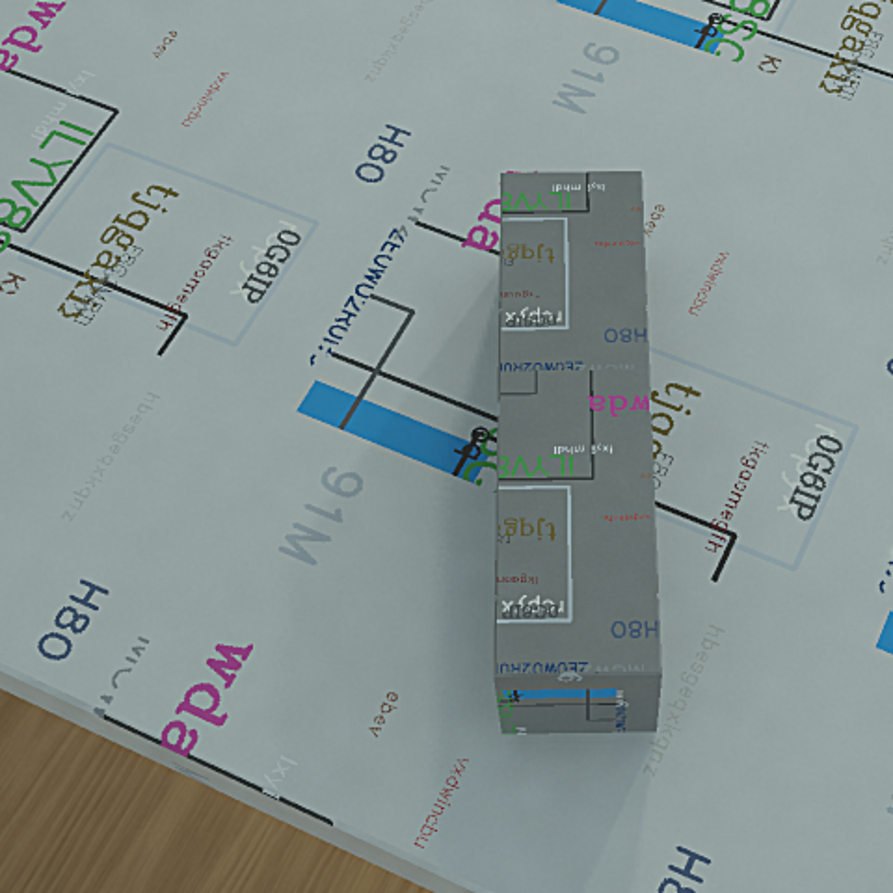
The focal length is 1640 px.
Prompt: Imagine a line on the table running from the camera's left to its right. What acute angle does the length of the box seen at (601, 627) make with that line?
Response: 88 deg.

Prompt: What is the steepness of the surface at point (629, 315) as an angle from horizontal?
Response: 0 deg.

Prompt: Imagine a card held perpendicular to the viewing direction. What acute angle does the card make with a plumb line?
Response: 60 deg.

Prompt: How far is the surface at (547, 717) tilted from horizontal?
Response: 90 deg.

